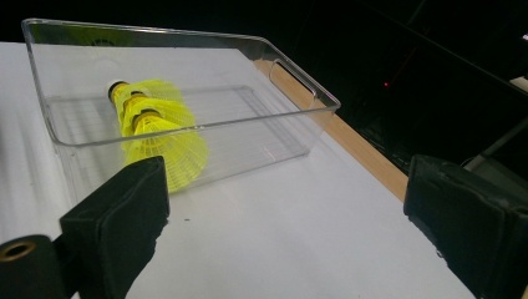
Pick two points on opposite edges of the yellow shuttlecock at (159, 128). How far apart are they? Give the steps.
True size ≈ 10.5 cm
Endpoints: (148, 80), (174, 191)
Size in the image = √((174 − 148)² + (191 − 80)²) = 114 px
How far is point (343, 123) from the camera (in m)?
0.470
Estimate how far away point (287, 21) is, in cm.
124.6
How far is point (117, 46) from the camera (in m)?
0.274
